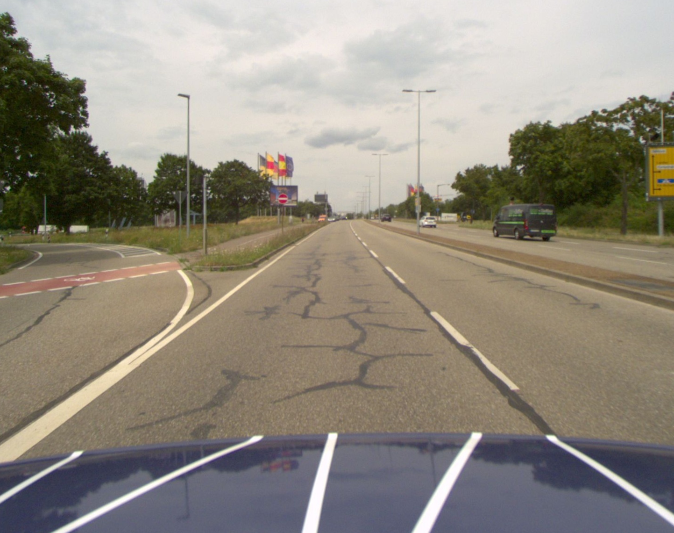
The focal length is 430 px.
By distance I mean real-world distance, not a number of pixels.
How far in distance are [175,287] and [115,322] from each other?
3.41 meters

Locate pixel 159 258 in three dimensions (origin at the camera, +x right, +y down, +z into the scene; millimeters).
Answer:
(-8109, -428, 19366)

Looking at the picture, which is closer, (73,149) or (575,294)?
(575,294)

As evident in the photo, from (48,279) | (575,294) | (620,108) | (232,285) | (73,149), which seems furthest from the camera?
(73,149)

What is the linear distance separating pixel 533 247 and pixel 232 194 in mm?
61951

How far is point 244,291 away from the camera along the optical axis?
32.0ft

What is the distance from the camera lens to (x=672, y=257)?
1838cm

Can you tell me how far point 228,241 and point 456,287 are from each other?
18707 millimetres

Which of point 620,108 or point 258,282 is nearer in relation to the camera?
point 258,282

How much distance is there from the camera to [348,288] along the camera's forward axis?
9858 mm

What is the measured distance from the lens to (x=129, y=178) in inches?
2892

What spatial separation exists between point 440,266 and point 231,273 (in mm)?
6852

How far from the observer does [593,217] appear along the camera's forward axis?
138 ft

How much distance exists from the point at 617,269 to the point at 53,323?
15.0 meters

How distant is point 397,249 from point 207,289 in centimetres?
1293

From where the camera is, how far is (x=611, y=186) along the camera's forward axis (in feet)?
154

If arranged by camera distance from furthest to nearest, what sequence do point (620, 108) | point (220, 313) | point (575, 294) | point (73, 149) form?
1. point (73, 149)
2. point (620, 108)
3. point (575, 294)
4. point (220, 313)

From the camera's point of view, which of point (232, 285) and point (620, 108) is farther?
point (620, 108)

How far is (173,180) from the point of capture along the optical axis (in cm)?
7400

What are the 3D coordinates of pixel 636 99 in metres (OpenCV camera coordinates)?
(18.80, -10.49, 25.92)

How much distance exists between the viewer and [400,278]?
39.7 feet

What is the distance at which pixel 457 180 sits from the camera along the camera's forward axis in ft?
211

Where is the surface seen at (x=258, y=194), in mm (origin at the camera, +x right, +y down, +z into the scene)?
(-14823, -13671, 78454)
